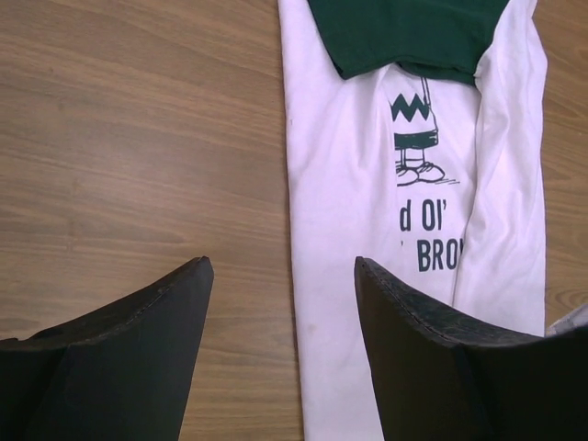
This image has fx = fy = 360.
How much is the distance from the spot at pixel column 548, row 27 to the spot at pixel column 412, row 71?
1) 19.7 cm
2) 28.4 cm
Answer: 1) 19.7 cm
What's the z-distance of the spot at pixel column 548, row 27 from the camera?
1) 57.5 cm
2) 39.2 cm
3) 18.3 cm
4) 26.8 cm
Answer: 2) 39.2 cm
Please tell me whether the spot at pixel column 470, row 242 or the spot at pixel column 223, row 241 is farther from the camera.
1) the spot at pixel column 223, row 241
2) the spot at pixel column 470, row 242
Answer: 2) the spot at pixel column 470, row 242
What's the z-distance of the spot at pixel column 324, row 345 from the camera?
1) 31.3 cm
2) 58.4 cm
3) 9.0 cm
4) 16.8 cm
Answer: 1) 31.3 cm
